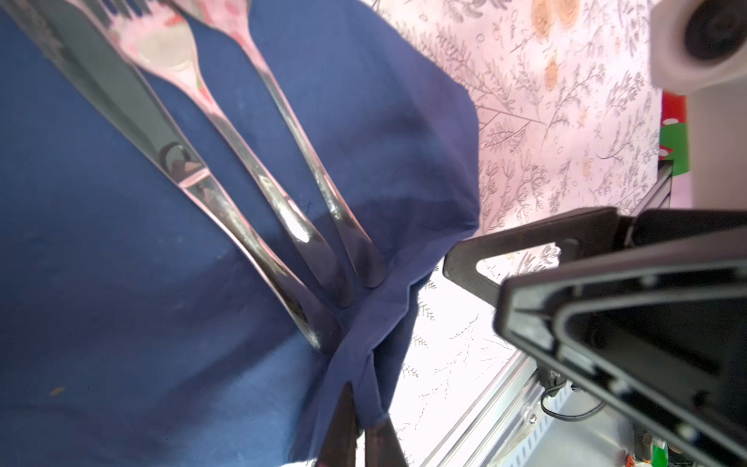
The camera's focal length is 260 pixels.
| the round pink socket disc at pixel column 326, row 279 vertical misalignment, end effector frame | not in this picture |
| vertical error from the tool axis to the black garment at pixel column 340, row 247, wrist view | not in frame |
| the knife at pixel column 133, row 113 fingertip range | 11.6 cm |
